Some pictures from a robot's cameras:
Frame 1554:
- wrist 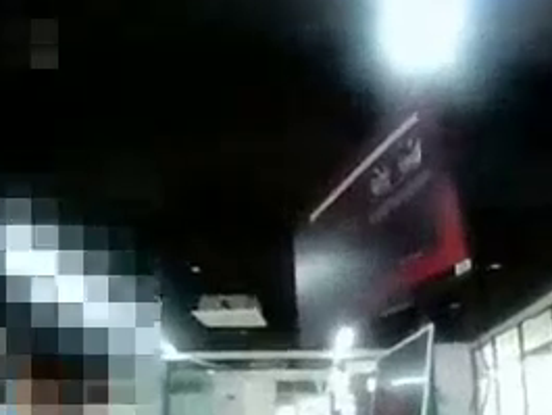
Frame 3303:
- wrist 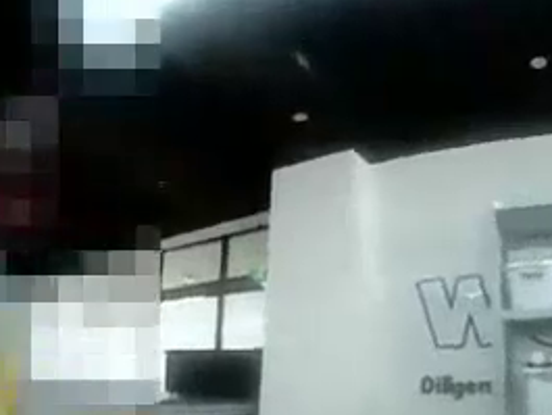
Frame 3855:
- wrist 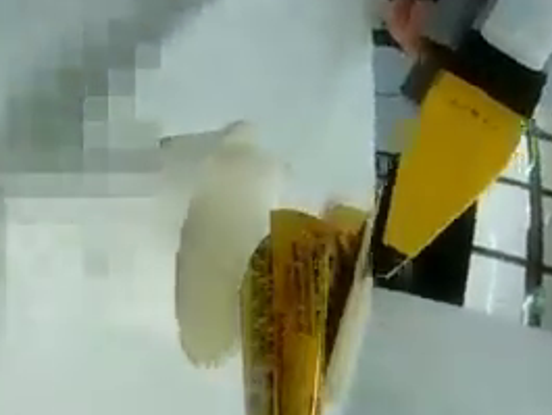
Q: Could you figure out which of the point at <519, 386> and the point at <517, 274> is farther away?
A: The point at <517, 274>.
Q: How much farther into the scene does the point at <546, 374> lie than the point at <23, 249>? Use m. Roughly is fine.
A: Approximately 2.2 m.
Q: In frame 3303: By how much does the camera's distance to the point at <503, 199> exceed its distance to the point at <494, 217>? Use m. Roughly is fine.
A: Approximately 0.6 m.
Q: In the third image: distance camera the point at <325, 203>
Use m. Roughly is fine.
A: Approximately 0.5 m.
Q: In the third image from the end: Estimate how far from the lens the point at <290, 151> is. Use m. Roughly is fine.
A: Approximately 2.7 m.
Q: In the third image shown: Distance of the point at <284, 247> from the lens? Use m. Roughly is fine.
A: Approximately 0.1 m.
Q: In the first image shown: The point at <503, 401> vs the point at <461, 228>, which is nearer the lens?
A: The point at <461, 228>.
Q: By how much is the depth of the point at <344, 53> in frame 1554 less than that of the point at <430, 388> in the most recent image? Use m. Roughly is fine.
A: 0.4 m.
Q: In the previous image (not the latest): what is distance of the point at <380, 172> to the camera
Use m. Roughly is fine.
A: Approximately 3.2 m.
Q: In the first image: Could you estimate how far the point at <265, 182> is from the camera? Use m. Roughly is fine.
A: Approximately 2.9 m.
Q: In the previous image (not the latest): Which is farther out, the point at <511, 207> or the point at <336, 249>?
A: The point at <336, 249>.
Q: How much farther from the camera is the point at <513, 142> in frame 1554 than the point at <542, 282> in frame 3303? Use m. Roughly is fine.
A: 0.5 m.
